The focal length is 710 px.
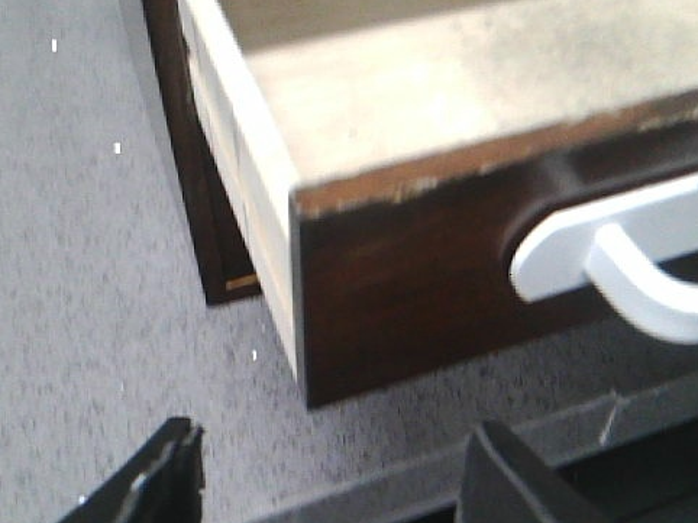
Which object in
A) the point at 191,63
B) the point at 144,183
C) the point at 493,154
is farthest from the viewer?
the point at 144,183

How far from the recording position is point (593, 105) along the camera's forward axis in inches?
11.76

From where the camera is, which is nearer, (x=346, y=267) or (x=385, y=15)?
(x=346, y=267)

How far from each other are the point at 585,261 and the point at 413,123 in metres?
0.126

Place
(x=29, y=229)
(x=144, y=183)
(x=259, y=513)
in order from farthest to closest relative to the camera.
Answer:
(x=144, y=183) > (x=29, y=229) > (x=259, y=513)

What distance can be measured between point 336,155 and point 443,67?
74mm

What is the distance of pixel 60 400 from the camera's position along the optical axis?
33.6 cm

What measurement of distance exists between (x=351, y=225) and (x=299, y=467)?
19.1cm

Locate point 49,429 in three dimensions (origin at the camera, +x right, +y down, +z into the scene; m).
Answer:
(-0.137, 0.077, 0.326)

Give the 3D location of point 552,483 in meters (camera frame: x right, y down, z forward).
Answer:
(0.026, 0.028, 0.092)

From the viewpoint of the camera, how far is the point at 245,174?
0.201 metres

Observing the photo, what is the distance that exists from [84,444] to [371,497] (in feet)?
0.429

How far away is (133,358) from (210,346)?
0.124 feet

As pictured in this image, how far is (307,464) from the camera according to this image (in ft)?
1.030

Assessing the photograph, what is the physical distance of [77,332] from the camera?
14.39 inches

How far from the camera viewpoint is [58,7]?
619 mm

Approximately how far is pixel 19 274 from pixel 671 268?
333 mm

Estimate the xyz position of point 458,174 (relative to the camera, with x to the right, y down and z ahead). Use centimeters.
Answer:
(2.3, -1.8, 15.2)

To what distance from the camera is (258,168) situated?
17.7 cm

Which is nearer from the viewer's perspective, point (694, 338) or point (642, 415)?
point (694, 338)

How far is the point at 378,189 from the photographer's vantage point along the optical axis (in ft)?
0.486

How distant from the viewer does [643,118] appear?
0.164 m

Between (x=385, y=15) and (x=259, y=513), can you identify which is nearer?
(x=259, y=513)
